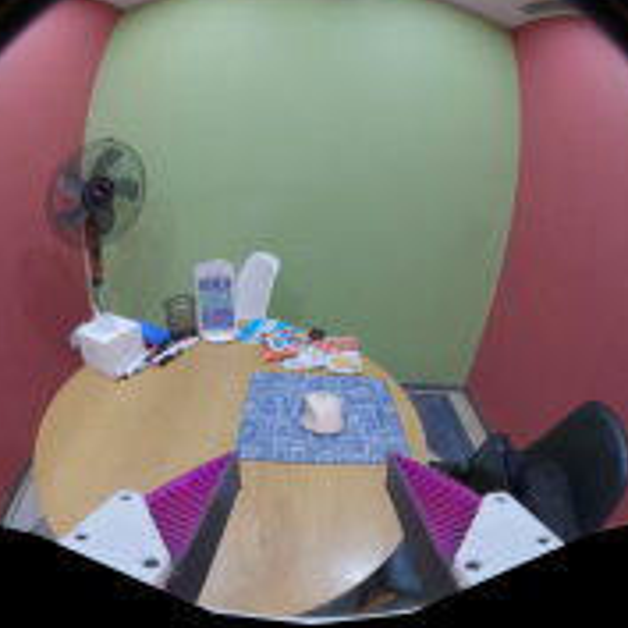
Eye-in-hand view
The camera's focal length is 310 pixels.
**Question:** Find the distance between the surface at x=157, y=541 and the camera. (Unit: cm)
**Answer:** 6.5 cm.

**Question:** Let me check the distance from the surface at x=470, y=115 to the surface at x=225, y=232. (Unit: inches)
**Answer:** 56.0 in.

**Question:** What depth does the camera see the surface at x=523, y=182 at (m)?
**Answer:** 1.291 m.

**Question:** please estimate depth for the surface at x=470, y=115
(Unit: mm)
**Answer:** 1200 mm.

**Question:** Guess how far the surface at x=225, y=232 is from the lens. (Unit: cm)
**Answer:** 146.9 cm.

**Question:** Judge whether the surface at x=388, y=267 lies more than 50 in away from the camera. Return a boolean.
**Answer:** True

